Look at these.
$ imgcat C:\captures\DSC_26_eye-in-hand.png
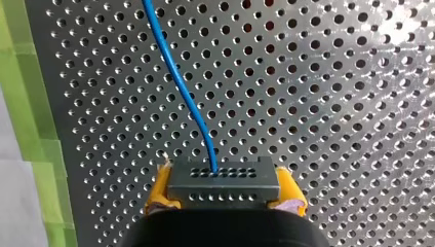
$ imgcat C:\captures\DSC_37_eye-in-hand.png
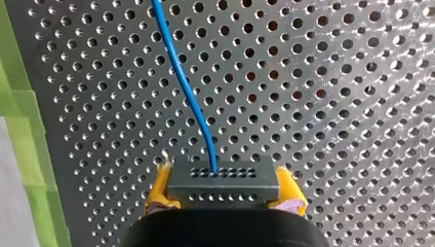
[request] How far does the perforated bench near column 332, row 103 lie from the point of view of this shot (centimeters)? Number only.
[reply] 28
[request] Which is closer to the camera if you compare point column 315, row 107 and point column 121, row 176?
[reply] point column 315, row 107
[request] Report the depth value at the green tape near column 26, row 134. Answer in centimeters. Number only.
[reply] 32
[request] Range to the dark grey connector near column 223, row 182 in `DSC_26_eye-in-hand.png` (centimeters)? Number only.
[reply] 11
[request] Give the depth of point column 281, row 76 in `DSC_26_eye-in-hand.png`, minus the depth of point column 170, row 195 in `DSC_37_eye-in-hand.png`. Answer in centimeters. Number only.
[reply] 18
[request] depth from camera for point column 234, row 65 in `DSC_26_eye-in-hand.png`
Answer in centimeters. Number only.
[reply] 30
